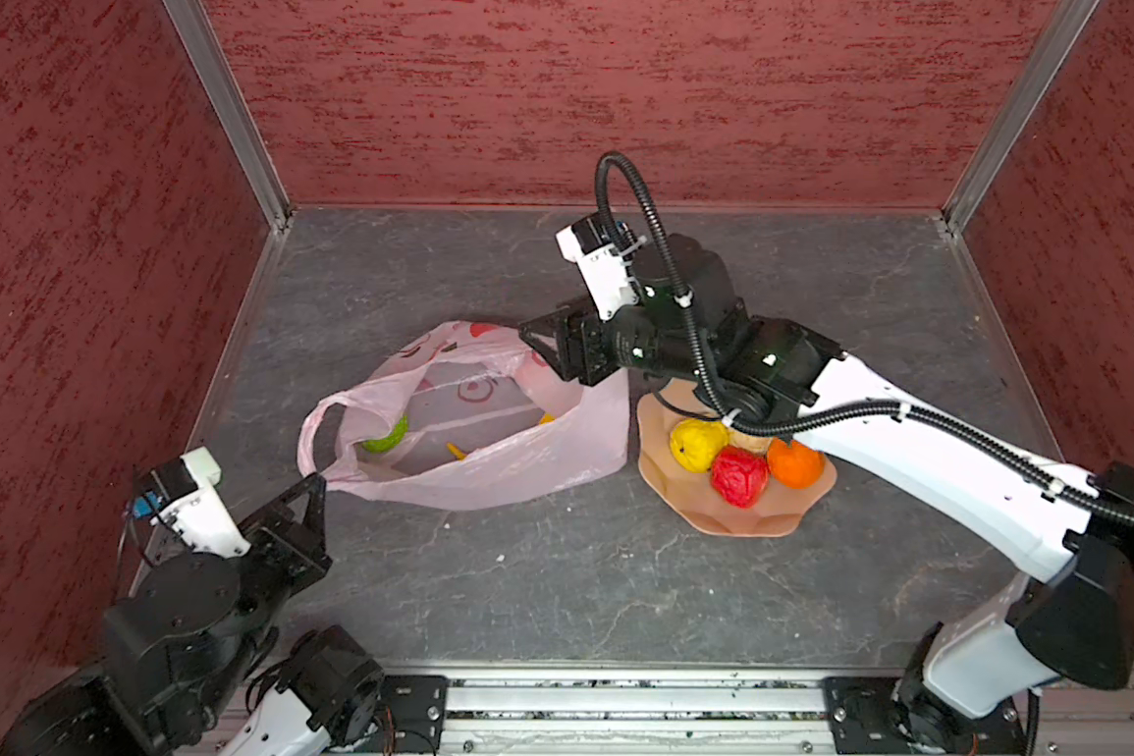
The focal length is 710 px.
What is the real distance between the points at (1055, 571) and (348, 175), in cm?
110.9
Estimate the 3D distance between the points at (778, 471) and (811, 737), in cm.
27.5
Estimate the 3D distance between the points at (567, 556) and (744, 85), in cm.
71.3
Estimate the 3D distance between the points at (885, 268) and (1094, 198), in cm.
30.0
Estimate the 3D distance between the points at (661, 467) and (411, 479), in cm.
33.5
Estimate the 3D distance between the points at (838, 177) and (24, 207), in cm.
111.5
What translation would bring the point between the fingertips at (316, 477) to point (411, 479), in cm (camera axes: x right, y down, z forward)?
6.7, 2.3, 7.5
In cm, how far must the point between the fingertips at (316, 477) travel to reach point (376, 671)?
19.9
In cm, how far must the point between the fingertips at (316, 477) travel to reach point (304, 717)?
21.1
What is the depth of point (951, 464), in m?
0.463
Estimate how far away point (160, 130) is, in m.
0.941
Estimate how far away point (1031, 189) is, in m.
1.081
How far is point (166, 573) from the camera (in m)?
0.442
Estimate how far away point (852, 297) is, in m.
1.131
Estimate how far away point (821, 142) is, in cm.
116.0
